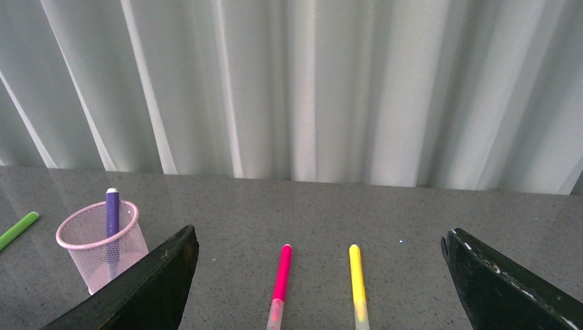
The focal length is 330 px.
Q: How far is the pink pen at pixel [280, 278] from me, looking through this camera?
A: About 16.4 inches.
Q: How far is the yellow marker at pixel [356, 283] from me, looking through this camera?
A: About 15.9 inches.
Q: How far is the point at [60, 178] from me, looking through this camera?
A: About 26.9 inches.
